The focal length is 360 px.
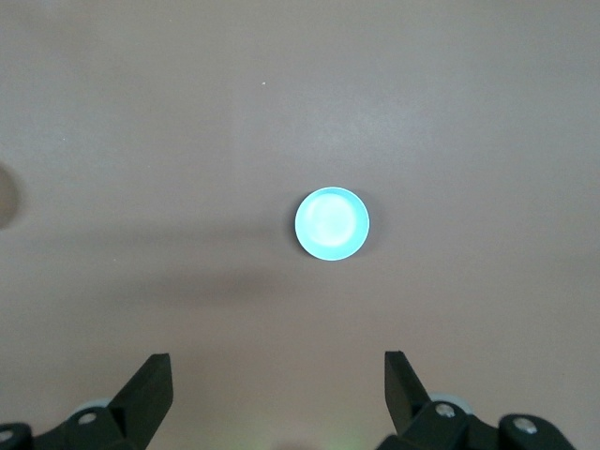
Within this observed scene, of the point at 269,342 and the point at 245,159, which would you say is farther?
the point at 269,342

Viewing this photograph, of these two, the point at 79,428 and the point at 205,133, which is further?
the point at 205,133

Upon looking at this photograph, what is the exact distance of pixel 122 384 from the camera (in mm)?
665

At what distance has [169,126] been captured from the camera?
598mm

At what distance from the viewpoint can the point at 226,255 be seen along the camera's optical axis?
0.633 metres

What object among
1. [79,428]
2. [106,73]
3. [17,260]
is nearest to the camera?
[79,428]

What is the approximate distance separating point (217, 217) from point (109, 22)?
353mm

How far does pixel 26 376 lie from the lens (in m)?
0.660

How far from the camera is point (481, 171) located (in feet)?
2.022

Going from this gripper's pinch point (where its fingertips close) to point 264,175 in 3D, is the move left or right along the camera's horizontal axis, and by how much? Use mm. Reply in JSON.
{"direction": "left", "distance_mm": 53}

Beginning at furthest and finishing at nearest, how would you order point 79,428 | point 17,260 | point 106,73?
point 17,260 > point 106,73 > point 79,428

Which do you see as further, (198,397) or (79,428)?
(198,397)

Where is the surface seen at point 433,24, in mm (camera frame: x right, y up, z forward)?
(211, 325, 580)

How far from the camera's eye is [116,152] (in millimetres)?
603

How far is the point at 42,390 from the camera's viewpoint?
26.16 inches

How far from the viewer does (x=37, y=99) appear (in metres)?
0.588

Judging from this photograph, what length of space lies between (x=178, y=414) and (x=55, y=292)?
12.42 inches

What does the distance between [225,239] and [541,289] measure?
57.3 centimetres

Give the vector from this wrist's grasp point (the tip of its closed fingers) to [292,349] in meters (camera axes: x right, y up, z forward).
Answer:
(-0.006, -0.164, 0.497)

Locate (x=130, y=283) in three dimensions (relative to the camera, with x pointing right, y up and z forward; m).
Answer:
(-0.303, -0.101, 0.637)

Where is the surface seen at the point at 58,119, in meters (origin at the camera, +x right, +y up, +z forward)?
(-0.403, 0.177, 0.593)

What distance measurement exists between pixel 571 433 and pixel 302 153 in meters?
0.741

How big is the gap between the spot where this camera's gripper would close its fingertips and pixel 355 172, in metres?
0.486

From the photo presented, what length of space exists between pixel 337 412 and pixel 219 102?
0.595 metres

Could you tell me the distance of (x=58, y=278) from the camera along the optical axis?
63.4cm

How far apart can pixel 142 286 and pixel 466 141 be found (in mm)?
612

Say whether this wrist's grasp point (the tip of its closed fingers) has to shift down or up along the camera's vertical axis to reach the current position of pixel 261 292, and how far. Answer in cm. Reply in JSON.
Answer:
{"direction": "down", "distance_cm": 5.8}
